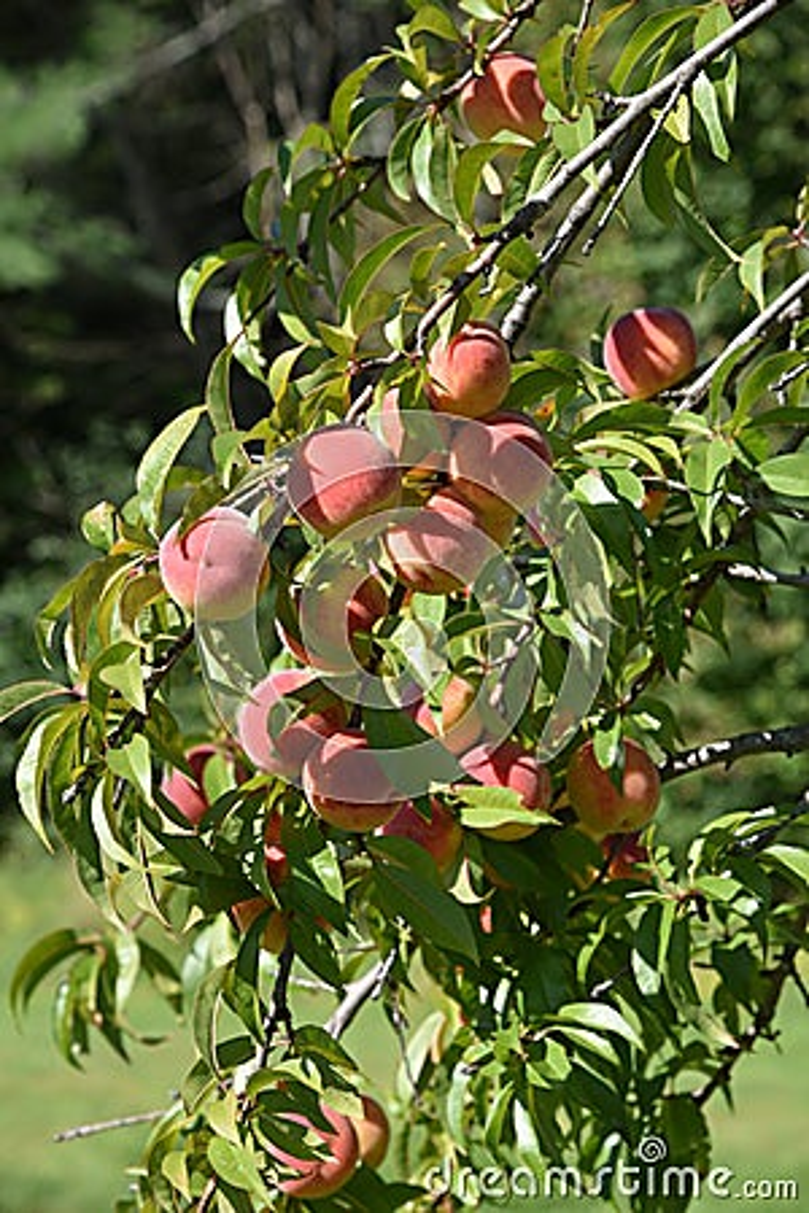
- Is the thin twig at pixel column 109, row 1125 in front of the ripe peach at pixel column 214, row 564, as seen from the camera?
A) No
B) Yes
- A
- Could you estimate how far the green leaf at pixel column 163, row 462 is from the camera?
A) 59 ft
B) 6 ft
C) 27 ft
D) 12 ft
- B
- Need depth of the tree branch at pixel column 362, row 993 from the camera.
A) 4 ft
B) 3 ft
C) 7 ft
- C
- I'd like the distance from the camera to point column 451, row 454.
A) 9 ft
B) 6 ft
- B
- Estimate the camera's range to point column 635, row 160.
A) 9 ft
B) 6 ft
- B
- What is the distance between the camera and point column 613, row 456?
A) 6 ft
B) 3 ft
- A
- Any idea how far the ripe peach at pixel column 214, row 564 is from the thin twig at pixel column 109, row 1125?
A) 2 ft
B) 3 ft
C) 1 ft
- A
- Estimate how far from the lens point column 659, row 936 is.
A) 6 ft
B) 10 ft
C) 4 ft
D) 2 ft
- A
